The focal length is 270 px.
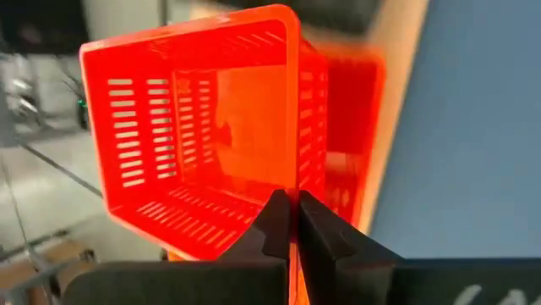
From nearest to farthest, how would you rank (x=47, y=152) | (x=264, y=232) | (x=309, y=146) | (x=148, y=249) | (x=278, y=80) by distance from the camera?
(x=264, y=232), (x=309, y=146), (x=278, y=80), (x=148, y=249), (x=47, y=152)

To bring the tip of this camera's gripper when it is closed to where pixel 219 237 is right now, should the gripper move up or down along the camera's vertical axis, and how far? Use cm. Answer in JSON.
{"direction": "down", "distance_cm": 3.4}

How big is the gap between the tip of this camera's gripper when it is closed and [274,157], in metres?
0.09

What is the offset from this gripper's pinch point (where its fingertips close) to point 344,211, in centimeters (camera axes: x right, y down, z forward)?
(4.4, 2.3, 9.6)

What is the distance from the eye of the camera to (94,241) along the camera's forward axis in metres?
2.66

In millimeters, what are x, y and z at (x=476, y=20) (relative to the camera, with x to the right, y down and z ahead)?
(142, -94, 188)

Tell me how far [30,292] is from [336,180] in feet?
10.37

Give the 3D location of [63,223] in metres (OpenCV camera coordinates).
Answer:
(-2.269, 0.735, 2.937)

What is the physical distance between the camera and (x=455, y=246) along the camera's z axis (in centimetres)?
23.4

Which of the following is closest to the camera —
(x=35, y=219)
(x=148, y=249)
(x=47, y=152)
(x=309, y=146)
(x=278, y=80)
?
(x=309, y=146)

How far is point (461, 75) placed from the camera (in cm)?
20.1

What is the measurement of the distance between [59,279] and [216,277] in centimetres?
332.8

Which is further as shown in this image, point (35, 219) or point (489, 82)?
point (35, 219)

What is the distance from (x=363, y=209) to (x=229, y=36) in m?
0.18

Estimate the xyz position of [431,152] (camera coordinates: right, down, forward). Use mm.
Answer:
(131, -3, 225)

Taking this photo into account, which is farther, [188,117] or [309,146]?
[188,117]

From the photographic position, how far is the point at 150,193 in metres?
0.23

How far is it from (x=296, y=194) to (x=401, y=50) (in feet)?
0.47

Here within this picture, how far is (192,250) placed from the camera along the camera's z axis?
165 millimetres

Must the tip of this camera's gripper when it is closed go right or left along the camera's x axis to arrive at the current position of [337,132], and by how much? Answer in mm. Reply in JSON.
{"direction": "right", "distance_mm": 40}

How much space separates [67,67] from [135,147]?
238.5 cm

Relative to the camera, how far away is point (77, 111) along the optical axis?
82.62 inches

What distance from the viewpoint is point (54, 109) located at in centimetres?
216.6

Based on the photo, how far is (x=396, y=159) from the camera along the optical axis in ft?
0.79

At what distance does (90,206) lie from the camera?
249.6cm

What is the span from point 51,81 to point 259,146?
2.58 meters

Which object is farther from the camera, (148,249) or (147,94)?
(148,249)
